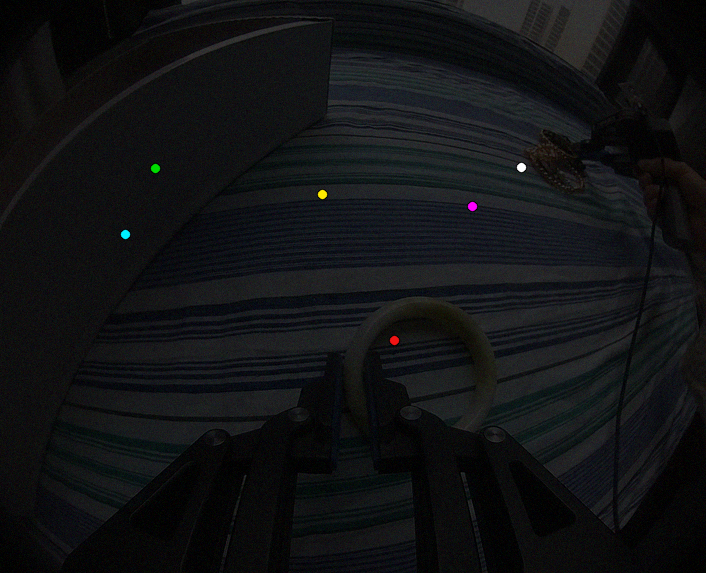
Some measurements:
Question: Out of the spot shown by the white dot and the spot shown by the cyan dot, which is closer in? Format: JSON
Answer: {"result": "spot shown by the cyan dot"}

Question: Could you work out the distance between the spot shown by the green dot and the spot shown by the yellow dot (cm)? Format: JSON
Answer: {"result_cm": 10.8}

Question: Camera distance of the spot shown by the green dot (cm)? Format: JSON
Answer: {"result_cm": 10.6}

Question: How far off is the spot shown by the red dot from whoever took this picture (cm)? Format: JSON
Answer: {"result_cm": 13.6}

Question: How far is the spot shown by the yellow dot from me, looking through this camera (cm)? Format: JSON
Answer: {"result_cm": 17.2}

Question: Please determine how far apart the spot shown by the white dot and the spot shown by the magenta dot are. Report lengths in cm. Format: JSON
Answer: {"result_cm": 11.9}

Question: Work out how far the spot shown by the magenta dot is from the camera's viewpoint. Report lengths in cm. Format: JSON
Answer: {"result_cm": 18.5}

